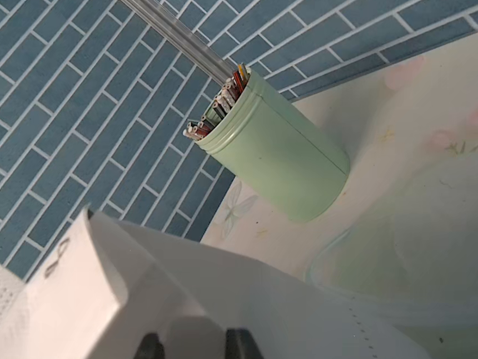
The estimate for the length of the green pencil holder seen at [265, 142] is 15.9 centimetres.
